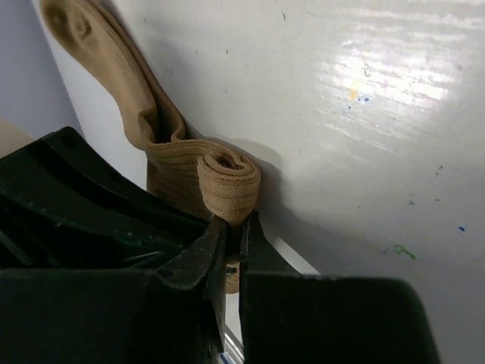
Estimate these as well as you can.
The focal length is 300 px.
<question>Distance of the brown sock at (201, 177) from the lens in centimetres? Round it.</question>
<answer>14 cm.</answer>
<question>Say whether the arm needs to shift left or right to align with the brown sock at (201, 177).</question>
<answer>Confirmed: left.</answer>
